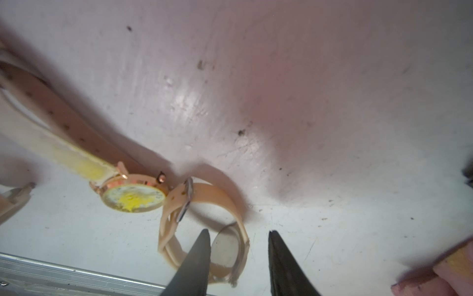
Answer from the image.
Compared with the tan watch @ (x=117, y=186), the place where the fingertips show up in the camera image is lower.
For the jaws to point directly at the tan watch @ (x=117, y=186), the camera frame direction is up.
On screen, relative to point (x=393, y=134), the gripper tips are lower.
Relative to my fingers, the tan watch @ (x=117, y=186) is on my left.
